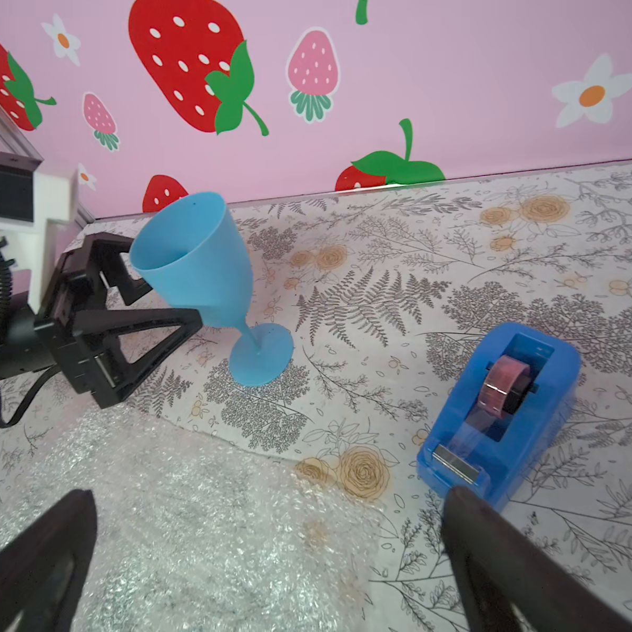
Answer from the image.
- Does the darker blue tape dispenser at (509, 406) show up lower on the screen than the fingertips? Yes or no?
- No
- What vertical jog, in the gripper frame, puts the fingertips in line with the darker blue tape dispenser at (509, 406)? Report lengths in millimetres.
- Down by 63 mm
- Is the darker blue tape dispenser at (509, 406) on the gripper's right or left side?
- Right
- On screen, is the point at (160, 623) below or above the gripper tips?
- Below
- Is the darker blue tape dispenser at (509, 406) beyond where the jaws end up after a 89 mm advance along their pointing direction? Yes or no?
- Yes
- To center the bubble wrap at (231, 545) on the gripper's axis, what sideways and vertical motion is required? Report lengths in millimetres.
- Left by 29 mm; down by 194 mm
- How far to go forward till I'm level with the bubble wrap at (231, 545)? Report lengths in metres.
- Around 0.111 m
